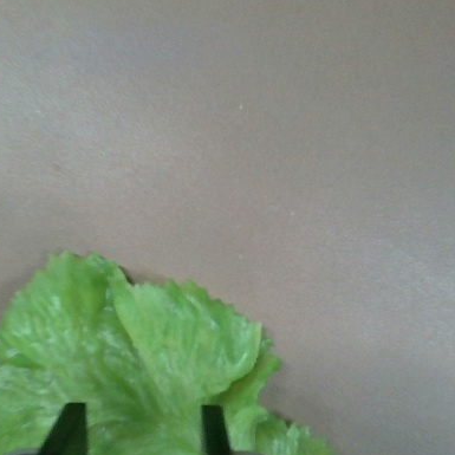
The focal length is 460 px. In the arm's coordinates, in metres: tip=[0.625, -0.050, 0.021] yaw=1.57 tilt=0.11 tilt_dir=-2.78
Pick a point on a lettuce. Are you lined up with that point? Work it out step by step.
Lettuce: at (147, 352)
Where the gripper would land: (148, 420)
Gap right in the picture ≈ 0.000 m
Gap up in the picture ≈ 0.026 m
Picture right, in the arm's axes = (cos(yaw), sin(yaw)) = (cos(1.57), sin(1.57)) = (0.001, 1.000)
Picture up, in the arm's axes = (-sin(yaw), cos(yaw)) = (-1.000, 0.001)
Move = gap right · picture right + gap up · picture up = 0.000 · (0.001, 1.000) + 0.026 · (-1.000, 0.001) = (-0.026, 0.000) m
Target = tip + move = (0.625, -0.050) + (-0.026, 0.000) = (0.599, -0.050) m
Length of the move = √((-0.026)² + 0.000²) = 0.026 m
Lined up (within 0.02 m)? 0.026 ≥ 0.02, so no
